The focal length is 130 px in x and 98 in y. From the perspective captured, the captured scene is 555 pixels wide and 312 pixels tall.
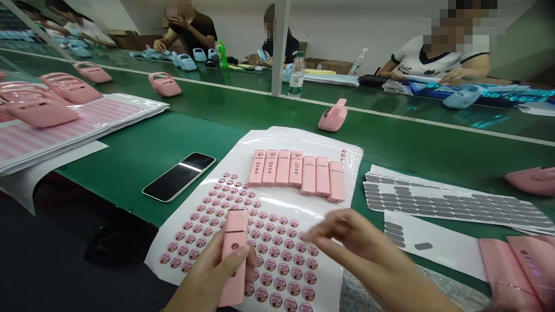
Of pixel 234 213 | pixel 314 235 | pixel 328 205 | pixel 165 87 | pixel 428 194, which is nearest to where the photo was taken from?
pixel 314 235

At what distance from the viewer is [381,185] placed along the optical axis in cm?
31.7

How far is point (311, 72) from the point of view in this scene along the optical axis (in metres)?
0.958

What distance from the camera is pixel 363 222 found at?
13.8 cm

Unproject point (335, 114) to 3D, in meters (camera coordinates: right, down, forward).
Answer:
(0.192, -0.179, 0.412)

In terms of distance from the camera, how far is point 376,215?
27.8cm

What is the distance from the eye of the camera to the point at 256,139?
0.393 metres

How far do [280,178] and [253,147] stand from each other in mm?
139

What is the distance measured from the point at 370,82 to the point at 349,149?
870 mm

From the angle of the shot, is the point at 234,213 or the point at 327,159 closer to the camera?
the point at 234,213

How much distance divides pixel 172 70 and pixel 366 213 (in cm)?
195.6

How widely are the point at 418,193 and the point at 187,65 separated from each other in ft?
4.932

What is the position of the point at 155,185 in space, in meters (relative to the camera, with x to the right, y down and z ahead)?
(-0.268, 0.081, 0.306)

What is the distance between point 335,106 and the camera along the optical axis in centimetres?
41.3

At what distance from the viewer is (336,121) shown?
428mm

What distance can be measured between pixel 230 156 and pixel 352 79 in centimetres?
110.8

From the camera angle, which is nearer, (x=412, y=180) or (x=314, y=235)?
(x=314, y=235)

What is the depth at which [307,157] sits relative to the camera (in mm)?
335

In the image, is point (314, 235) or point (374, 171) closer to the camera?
point (314, 235)

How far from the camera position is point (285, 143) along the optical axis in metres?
0.371

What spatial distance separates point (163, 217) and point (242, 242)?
197mm

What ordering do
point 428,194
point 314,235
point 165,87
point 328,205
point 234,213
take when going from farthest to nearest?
point 165,87 > point 428,194 > point 328,205 > point 234,213 > point 314,235

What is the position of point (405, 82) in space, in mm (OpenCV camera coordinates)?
(922, -698, 929)
